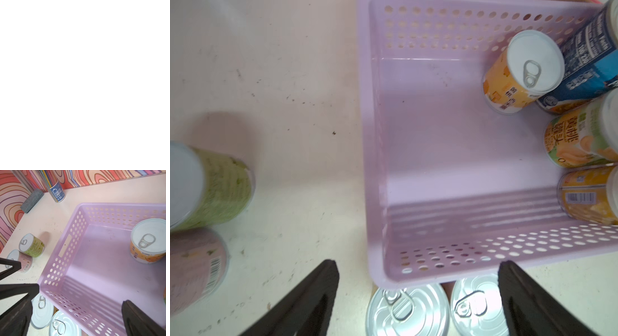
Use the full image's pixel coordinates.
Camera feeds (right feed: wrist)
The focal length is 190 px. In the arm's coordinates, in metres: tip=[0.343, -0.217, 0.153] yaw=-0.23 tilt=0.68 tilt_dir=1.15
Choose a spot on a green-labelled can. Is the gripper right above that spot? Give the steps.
Green-labelled can: pixel (220, 189)
Going straight down, the gripper lands at: (400, 232)
Gap right in the image ≈ -0.169 m
Gap up in the image ≈ 0.045 m
Image right, in the arm's axes = (cos(yaw), sin(yaw)) = (cos(-0.23), sin(-0.23)) = (0.974, -0.228)
Image up, in the arm's axes = (-sin(yaw), cos(yaw)) = (0.228, 0.974)
Move = gap right * image right + gap up * image up = -0.169 * (0.974, -0.228) + 0.045 * (0.228, 0.974) = (-0.154, 0.082) m
Goal = tip + move = (0.343, -0.217) + (-0.154, 0.082) = (0.189, -0.135) m
Length of the move = sqrt((-0.154)^2 + 0.082^2) = 0.174 m
Lined up (within 0.02 m)? 0.174 >= 0.02, so no
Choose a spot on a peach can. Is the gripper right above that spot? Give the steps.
Peach can: pixel (569, 142)
Going straight down, the gripper lands at: (400, 232)
Gap right in the image ≈ 0.211 m
Gap up in the image ≈ 0.102 m
Image right, in the arm's axes = (cos(yaw), sin(yaw)) = (cos(-0.23), sin(-0.23)) = (0.974, -0.228)
Image up, in the arm's axes = (-sin(yaw), cos(yaw)) = (0.228, 0.974)
Move = gap right * image right + gap up * image up = 0.211 * (0.974, -0.228) + 0.102 * (0.228, 0.974) = (0.229, 0.051) m
Goal = tip + move = (0.343, -0.217) + (0.229, 0.051) = (0.572, -0.166) m
Length of the move = sqrt(0.229^2 + 0.051^2) = 0.235 m
Lined up (within 0.02 m)? 0.235 >= 0.02, so no
